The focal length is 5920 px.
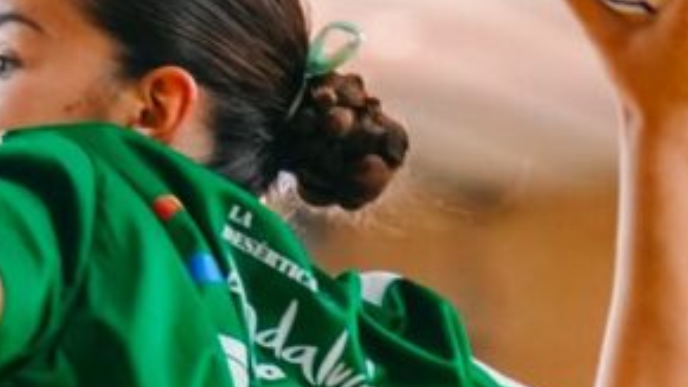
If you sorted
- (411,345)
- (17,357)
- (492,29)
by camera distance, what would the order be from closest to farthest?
(17,357) → (411,345) → (492,29)

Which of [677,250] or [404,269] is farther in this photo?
[404,269]

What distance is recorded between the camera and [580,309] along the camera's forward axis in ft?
59.1

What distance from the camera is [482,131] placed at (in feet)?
55.9

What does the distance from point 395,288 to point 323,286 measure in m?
0.19

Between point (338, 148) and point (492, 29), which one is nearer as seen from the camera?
point (338, 148)

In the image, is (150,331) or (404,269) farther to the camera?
(404,269)

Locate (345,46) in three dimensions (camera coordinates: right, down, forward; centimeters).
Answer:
(0, -10, 417)

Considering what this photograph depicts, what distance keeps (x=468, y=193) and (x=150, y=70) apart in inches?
553

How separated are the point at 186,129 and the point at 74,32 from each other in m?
0.11

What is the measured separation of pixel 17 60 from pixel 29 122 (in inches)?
2.4

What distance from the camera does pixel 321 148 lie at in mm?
4162

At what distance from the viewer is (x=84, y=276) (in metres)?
3.51

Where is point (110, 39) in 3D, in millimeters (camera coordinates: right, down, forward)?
(-153, -101, 3875)

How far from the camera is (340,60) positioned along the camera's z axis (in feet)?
13.7

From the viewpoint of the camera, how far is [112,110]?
3858 millimetres

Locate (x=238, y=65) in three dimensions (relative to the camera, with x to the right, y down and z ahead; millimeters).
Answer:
(-71, -86, 3996)

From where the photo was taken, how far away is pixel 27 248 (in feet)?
11.0

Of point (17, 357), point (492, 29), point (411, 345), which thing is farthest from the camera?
point (492, 29)

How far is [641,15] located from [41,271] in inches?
46.3

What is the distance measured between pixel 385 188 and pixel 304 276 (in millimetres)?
409

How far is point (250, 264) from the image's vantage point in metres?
3.83

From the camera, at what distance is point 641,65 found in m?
4.48
